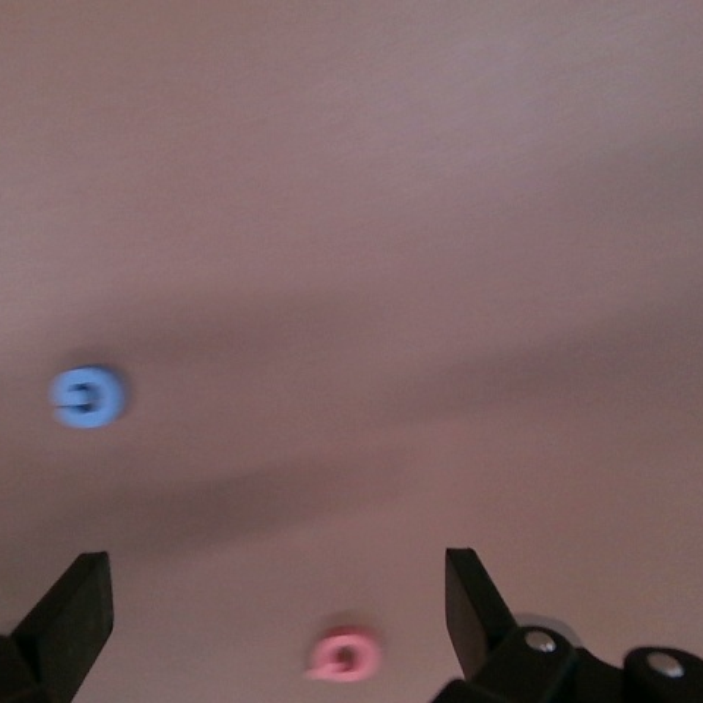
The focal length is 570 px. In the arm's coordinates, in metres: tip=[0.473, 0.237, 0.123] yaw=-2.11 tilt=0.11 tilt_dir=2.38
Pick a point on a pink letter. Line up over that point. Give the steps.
Pink letter: pixel (344, 655)
Spot straight below the gripper: (297, 415)
Offset right in the image ≈ 0.024 m
Offset up in the image ≈ -0.145 m
Image right, in the arm's axes = (cos(yaw), sin(yaw)) = (cos(-2.11), sin(-2.11)) = (-0.513, -0.858)
Image up, in the arm's axes = (-sin(yaw), cos(yaw)) = (0.858, -0.513)
Move = offset right · image right + offset up · image up = 0.024 · (-0.513, -0.858) + (-0.145) · (0.858, -0.513) = (-0.137, 0.054) m
Target = tip + move = (0.473, 0.237) + (-0.137, 0.054) = (0.336, 0.291) m
Length of the move = √((-0.137)² + 0.054²) = 0.147 m
Lined up to begin with (within 0.02 m)? 0.147 ≥ 0.02, so no
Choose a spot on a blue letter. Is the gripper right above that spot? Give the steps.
Blue letter: pixel (88, 396)
Spot straight below the gripper: (297, 415)
Offset right in the image ≈ -0.103 m
Offset up in the image ≈ 0.013 m
Image right, in the arm's axes = (cos(yaw), sin(yaw)) = (cos(-2.11), sin(-2.11)) = (-0.513, -0.858)
Image up, in the arm's axes = (-sin(yaw), cos(yaw)) = (0.858, -0.513)
Move = offset right · image right + offset up · image up = -0.103 · (-0.513, -0.858) + 0.013 · (0.858, -0.513) = (0.064, 0.082) m
Target = tip + move = (0.473, 0.237) + (0.064, 0.082) = (0.537, 0.319) m
Length of the move = √(0.064² + 0.082²) = 0.104 m
Lined up (within 0.02 m)? 0.104 ≥ 0.02, so no
